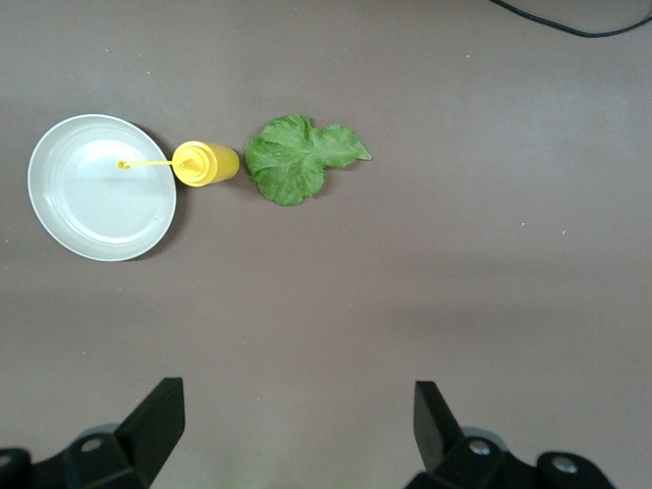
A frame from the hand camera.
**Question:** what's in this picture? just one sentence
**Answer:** a pale round plate, a yellow squeeze bottle lying on its side and a green leaf sit on a plain grey-brown surface, with two black gripper parts at the bottom and a dark cable in the top corner.

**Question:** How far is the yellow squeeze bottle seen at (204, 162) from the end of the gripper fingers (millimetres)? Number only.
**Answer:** 305

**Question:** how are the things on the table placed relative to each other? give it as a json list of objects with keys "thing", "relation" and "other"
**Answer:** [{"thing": "yellow bottle", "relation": "next to", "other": "plate"}, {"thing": "green leaf", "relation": "next to", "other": "yellow bottle"}, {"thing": "plate", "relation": "on", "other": "table"}]

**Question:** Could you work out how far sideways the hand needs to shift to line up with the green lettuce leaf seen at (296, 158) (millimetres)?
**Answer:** left 29

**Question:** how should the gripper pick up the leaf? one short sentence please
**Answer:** pinch it gently near the stem so it doesn't tear.

